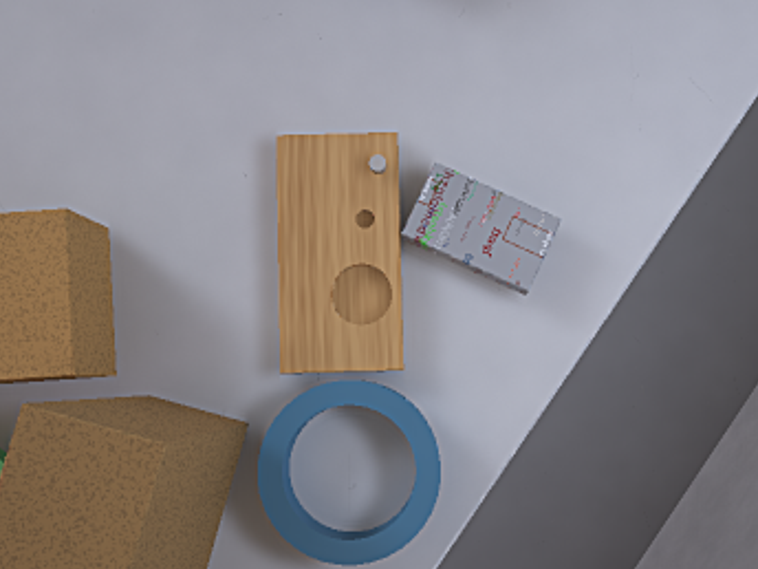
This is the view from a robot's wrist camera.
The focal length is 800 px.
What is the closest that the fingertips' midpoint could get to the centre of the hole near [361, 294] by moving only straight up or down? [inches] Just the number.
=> 4.1
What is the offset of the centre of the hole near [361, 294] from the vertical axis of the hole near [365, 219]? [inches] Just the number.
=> 1.8
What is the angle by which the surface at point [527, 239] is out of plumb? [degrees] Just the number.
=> 90
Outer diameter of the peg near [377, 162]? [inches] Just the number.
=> 0.4
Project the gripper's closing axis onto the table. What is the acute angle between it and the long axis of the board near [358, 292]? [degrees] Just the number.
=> 88
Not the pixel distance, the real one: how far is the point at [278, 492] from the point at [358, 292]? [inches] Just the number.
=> 4.9
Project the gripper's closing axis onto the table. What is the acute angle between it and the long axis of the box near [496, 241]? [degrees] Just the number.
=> 24
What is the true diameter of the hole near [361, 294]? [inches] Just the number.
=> 1.4
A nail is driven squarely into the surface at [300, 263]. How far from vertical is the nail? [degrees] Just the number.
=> 0
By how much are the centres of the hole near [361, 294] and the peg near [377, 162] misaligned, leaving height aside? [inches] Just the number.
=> 3.0
